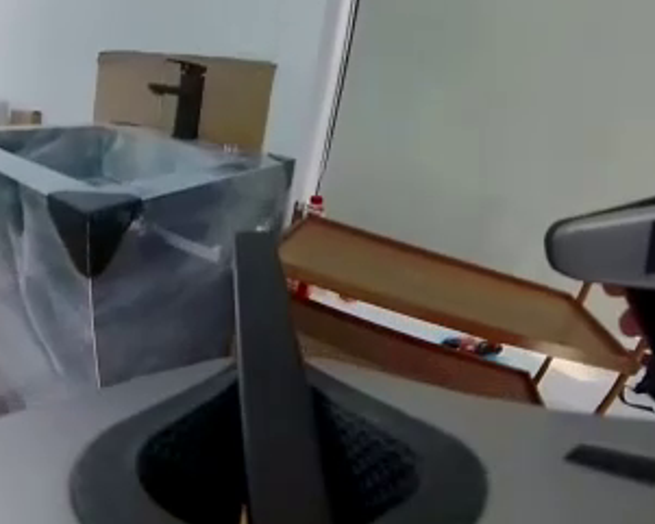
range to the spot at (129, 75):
72.3 centimetres
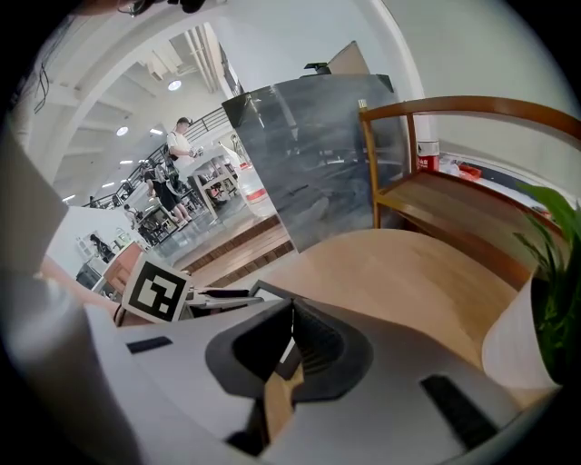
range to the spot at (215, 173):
155.8 centimetres
